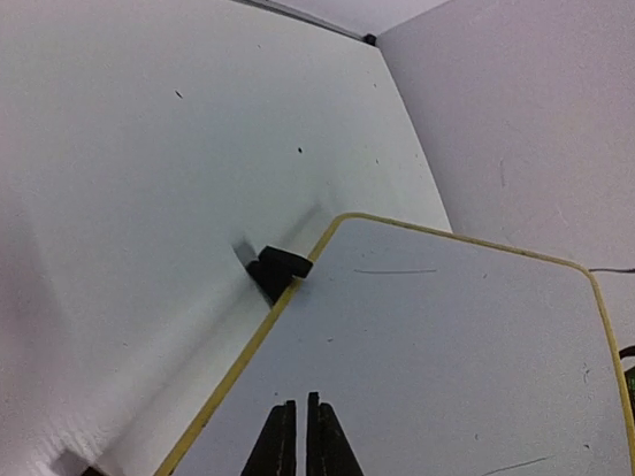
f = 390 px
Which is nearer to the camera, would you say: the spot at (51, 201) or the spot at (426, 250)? spot at (51, 201)
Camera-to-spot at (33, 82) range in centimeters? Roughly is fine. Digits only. 15
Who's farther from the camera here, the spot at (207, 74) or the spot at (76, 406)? spot at (207, 74)
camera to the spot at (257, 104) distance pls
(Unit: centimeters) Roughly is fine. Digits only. 29
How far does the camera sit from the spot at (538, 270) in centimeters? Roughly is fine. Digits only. 26
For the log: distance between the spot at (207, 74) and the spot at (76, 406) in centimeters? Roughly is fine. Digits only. 23
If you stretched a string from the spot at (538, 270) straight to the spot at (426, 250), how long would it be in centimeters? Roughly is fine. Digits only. 9
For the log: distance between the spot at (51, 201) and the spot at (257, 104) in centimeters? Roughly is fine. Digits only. 19
